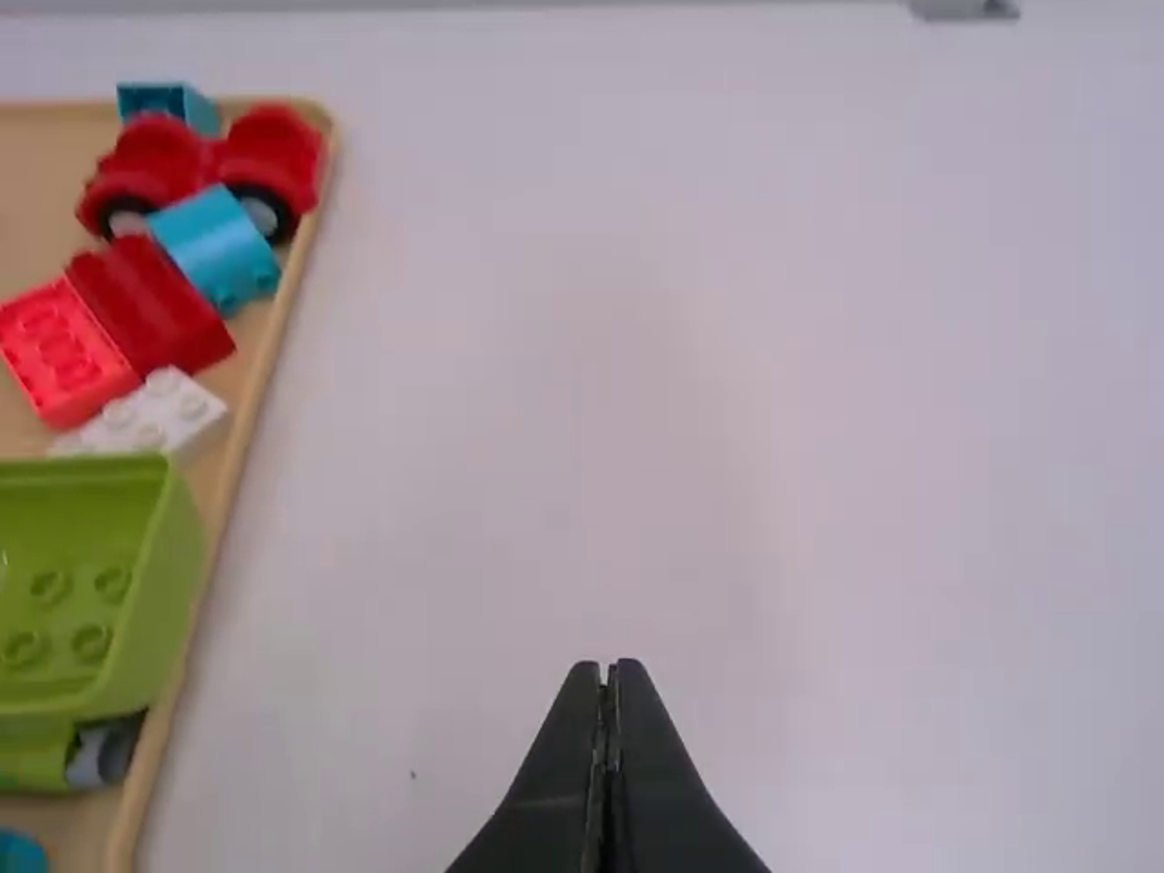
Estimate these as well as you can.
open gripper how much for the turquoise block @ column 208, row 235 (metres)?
0.030 m
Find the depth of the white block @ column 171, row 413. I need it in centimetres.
23.5 cm
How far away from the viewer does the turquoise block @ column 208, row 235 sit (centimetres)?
25.9 cm
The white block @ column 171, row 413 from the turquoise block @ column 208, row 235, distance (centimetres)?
7.1 cm
